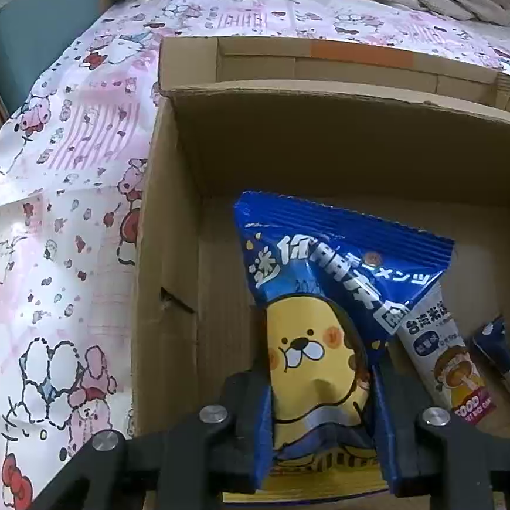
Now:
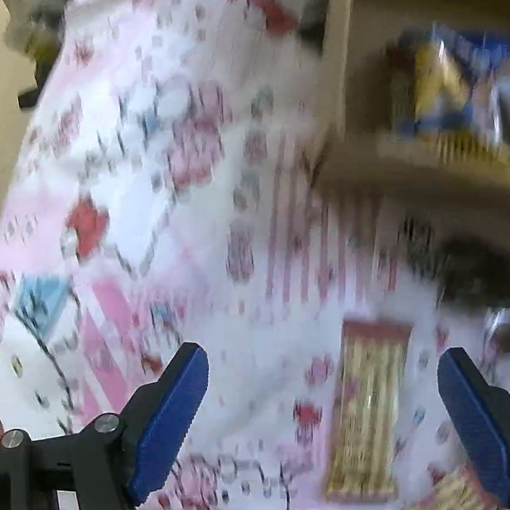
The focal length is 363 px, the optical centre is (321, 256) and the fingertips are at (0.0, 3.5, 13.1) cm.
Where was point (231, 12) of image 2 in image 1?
[107, 243]
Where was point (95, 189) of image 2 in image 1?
[17, 452]
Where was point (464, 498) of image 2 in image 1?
out of view
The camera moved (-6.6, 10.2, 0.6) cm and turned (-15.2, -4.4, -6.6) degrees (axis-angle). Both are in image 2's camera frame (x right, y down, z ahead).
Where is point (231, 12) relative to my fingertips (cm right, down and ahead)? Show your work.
Same point in image 1: (107, 243)
Lens distortion: too large to triangulate
Depth ~ 23.3 cm
Right of the camera ~ -7.2 cm
Down from the camera ~ -19.3 cm
Offset = (right, down, depth) - fingertips = (-7.2, -19.3, 23.3) - (0.0, 3.5, 13.1) = (-7.2, -22.8, 10.2) cm
Would closing now pinch that exact spot? no
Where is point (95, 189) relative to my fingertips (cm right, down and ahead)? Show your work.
Same point in image 1: (17, 452)
Lens distortion: too large to triangulate
Depth ~ 18.5 cm
Right of the camera ~ -13.6 cm
Down from the camera ~ -4.0 cm
Offset = (right, down, depth) - fingertips = (-13.6, -4.0, 18.5) - (0.0, 3.5, 13.1) = (-13.6, -7.5, 5.4) cm
Would closing now pinch that exact spot? no
